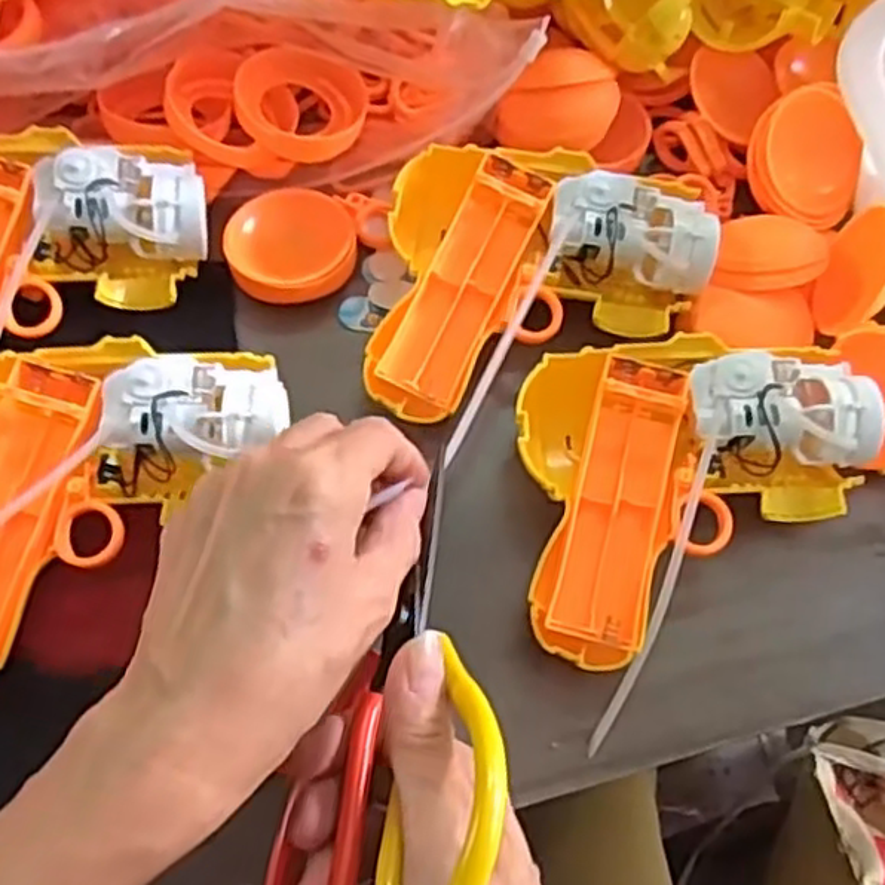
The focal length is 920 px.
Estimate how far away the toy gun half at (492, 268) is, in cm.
38.7
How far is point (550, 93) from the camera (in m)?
0.43
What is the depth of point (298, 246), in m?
0.41
